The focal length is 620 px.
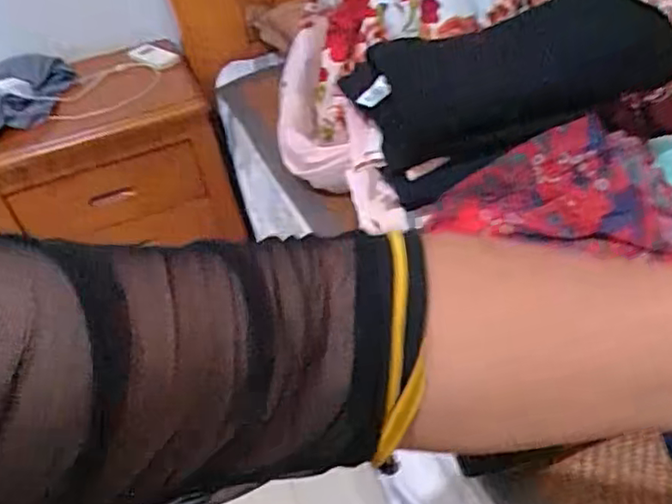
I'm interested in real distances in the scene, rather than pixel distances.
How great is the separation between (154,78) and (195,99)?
15.7 cm

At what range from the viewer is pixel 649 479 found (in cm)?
57.1

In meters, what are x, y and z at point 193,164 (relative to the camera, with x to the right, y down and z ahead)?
(-0.321, -0.200, 1.453)

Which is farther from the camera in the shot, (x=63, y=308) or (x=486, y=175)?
(x=486, y=175)

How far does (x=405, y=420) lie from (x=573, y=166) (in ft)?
1.494

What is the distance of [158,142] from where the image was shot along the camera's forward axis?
141.8cm

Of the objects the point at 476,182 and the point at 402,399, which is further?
the point at 476,182

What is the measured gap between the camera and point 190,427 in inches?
8.34

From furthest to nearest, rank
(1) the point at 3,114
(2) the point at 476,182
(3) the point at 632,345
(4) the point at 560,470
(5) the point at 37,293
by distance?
(1) the point at 3,114, (2) the point at 476,182, (4) the point at 560,470, (3) the point at 632,345, (5) the point at 37,293

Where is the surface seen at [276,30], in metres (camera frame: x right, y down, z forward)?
(-0.124, -0.475, 1.351)

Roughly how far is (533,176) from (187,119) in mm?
909

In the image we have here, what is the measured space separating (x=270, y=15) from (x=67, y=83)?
1.843 ft

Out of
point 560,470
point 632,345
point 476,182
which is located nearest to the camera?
point 632,345

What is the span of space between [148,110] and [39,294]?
1274mm

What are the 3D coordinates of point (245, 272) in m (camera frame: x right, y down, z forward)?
(-0.034, 0.008, 0.241)

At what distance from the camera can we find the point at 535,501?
22.67 inches

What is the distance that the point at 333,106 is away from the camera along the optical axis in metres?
0.965

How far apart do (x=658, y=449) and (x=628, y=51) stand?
447 millimetres

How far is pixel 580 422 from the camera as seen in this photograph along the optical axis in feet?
0.769

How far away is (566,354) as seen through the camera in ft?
0.754

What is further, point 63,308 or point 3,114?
point 3,114

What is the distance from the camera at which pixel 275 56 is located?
4.678ft

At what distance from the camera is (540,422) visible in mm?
236
